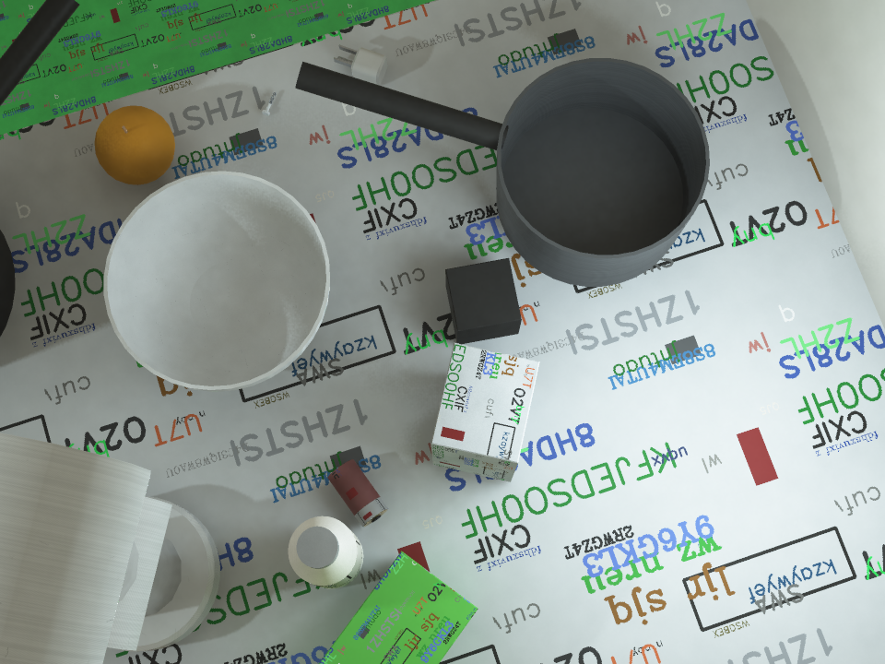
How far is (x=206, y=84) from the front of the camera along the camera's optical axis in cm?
116.6

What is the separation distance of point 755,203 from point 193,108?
50.0 cm

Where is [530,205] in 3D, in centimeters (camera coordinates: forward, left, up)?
(113.5, -7.6, 11.0)

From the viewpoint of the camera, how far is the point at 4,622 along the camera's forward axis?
58.3cm

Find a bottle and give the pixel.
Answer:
[325,552]

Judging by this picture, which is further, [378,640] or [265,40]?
[265,40]

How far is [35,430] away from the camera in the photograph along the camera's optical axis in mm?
1097

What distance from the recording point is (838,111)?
1.062 m

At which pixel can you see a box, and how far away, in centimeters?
(483, 412), 97.3 centimeters

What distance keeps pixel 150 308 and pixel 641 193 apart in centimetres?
43.0

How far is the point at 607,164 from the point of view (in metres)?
1.143

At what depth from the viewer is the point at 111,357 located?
111.1 centimetres

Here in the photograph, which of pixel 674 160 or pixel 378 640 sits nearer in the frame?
pixel 378 640

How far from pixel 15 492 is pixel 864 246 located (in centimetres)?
75.7

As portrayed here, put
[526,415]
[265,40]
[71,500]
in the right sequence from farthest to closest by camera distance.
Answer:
[265,40], [526,415], [71,500]

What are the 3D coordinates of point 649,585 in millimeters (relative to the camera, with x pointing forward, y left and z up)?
(1066, -168, -205)

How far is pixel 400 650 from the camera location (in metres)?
0.988

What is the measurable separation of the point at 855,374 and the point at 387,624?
17.49 inches

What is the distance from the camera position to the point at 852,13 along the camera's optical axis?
3.221 ft
